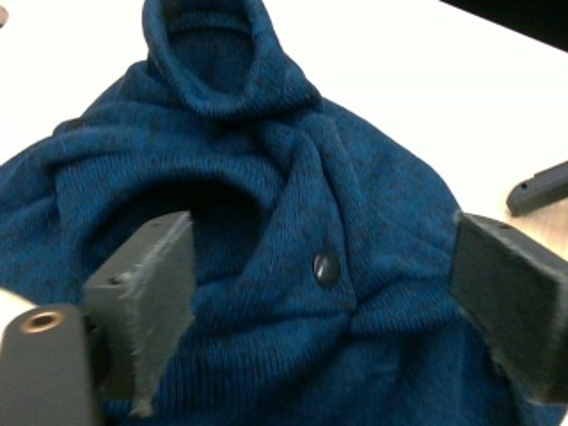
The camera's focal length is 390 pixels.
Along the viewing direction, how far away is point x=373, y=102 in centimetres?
25.8

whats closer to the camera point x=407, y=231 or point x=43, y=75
point x=407, y=231

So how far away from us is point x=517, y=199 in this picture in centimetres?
20.6

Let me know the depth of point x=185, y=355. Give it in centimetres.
11.9

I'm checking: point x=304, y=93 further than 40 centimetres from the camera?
No

